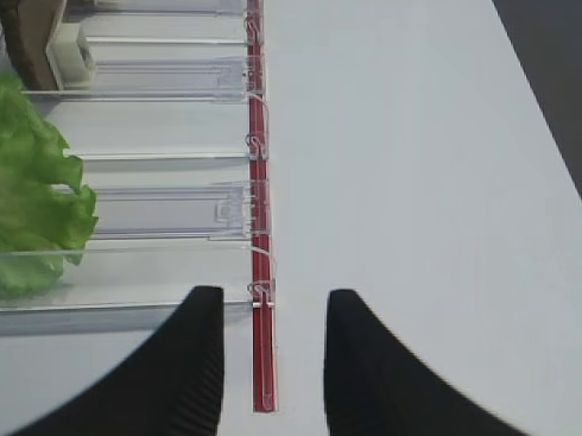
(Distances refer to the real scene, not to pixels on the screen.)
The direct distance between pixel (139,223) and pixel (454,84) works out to 246 millimetres.
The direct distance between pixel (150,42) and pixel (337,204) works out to 201 millimetres.
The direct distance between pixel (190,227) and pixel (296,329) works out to 88 millimetres.
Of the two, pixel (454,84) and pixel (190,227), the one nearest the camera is pixel (190,227).
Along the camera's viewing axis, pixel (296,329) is 307 millimetres out.
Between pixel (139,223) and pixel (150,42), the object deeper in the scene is pixel (150,42).
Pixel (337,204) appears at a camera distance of 356 millimetres.
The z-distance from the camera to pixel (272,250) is 335 millimetres.
